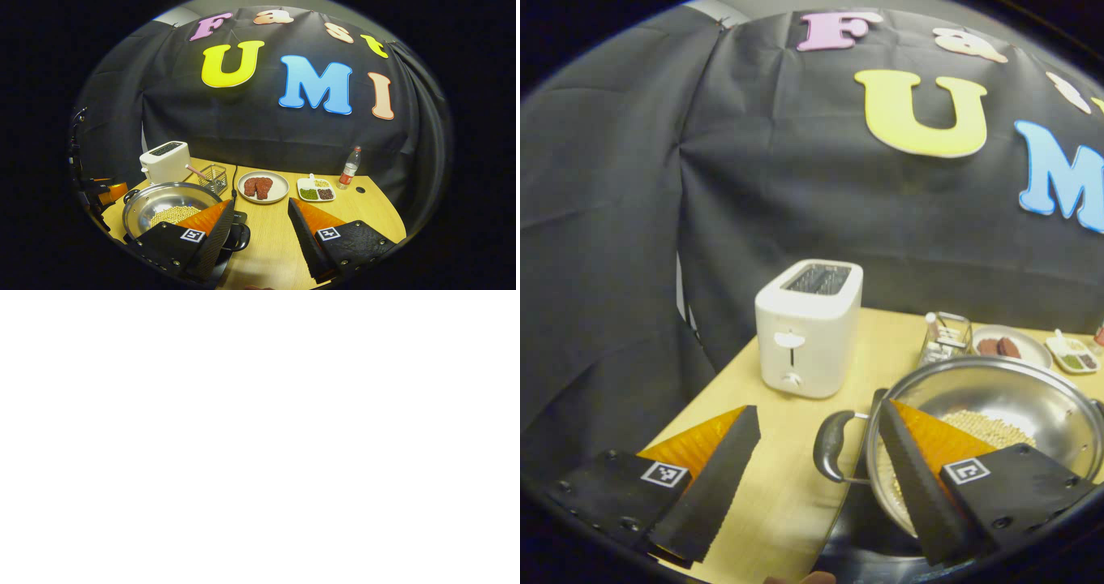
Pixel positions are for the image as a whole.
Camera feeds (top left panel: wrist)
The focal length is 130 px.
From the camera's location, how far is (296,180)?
56.6cm

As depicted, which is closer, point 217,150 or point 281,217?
point 281,217

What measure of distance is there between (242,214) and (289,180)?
311 mm

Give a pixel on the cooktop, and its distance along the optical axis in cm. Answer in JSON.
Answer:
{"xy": [240, 217], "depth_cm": 30.0}

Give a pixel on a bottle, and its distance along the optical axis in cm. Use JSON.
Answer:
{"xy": [349, 168], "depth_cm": 44.6}

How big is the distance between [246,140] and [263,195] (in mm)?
302

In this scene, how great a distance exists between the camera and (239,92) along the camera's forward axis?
0.526 meters

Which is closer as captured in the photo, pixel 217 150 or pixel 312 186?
pixel 312 186

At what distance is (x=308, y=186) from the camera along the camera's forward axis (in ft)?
1.609

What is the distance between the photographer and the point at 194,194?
326 millimetres

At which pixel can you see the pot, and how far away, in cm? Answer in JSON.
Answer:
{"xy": [161, 199], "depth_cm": 29.3}

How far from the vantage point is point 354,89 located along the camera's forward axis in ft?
1.393

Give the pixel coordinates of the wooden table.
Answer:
(363, 209)

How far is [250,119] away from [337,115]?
1.324 feet

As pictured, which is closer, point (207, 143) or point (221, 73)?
point (221, 73)

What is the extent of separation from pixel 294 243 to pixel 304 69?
736 millimetres

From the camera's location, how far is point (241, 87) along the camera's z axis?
0.518m

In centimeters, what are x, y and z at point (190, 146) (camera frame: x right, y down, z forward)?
(-37.9, -1.0, 65.4)

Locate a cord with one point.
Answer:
[234,181]

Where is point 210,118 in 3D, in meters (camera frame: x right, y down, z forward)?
(-0.231, -0.161, 0.580)

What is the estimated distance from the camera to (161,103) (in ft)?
1.734

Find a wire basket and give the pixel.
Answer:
(213,179)

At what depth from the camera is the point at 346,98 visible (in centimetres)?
45.4
